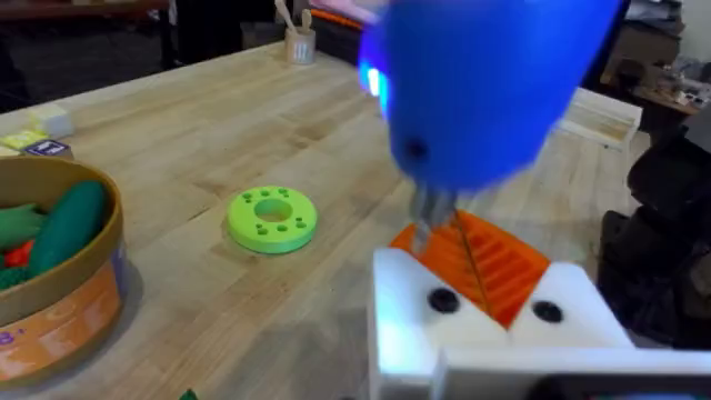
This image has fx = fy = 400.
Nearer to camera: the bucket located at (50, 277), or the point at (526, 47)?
The point at (526, 47)
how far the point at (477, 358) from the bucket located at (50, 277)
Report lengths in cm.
23.2 cm
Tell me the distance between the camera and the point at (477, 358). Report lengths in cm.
8.1 cm
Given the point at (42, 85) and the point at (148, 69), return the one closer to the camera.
The point at (42, 85)
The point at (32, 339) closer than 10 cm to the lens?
No
